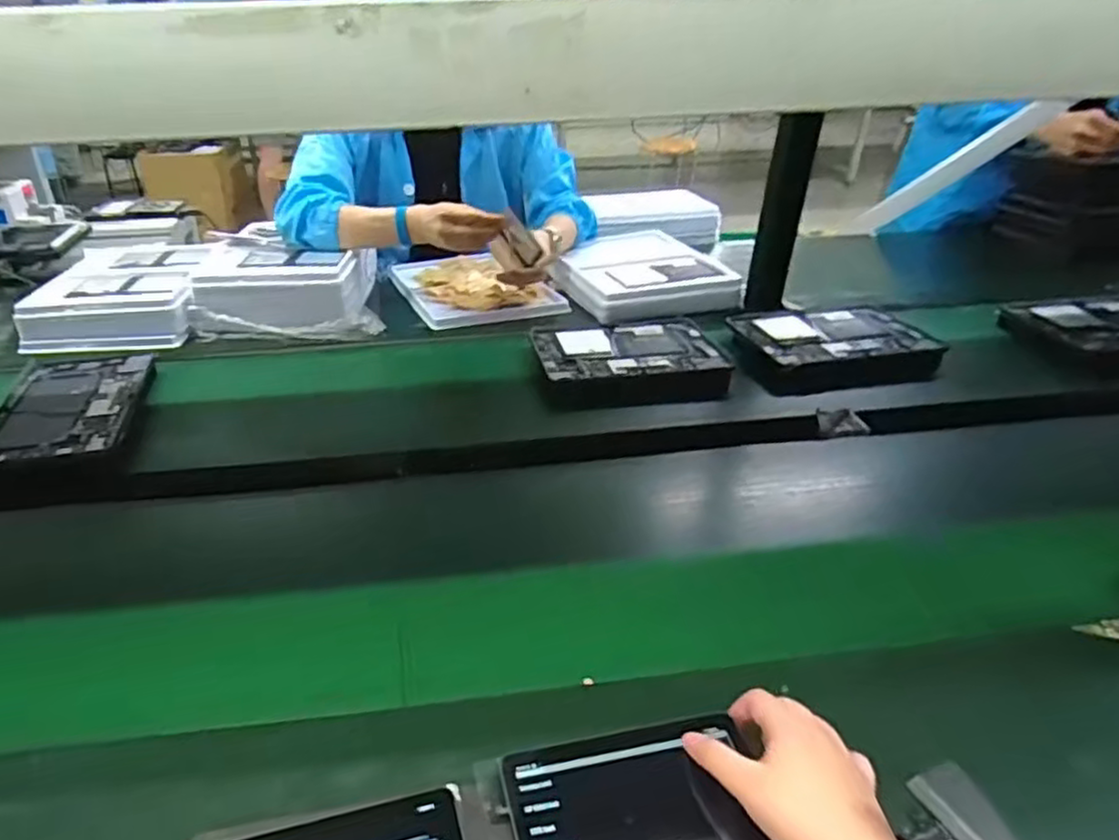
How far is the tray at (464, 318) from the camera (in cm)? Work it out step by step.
Edges: (390, 270), (571, 310)
Real size ≈ 33.9 cm
Apparent size = sqrt((571 - 390)^2 + (310 - 270)^2) = 185 px
Focal length ≈ 690 px
Distance = focal length * real size / apparent size = 690 * 33.9 / 185 = 126.4 cm
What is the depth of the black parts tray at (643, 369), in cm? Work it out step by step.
Edges: (539, 375), (732, 363)
Real size ≈ 28.2 cm
Apparent size = sqrt((732 - 539)^2 + (375 - 363)^2) = 193 px
Distance = focal length * real size / apparent size = 690 * 28.2 / 193 = 100.8 cm
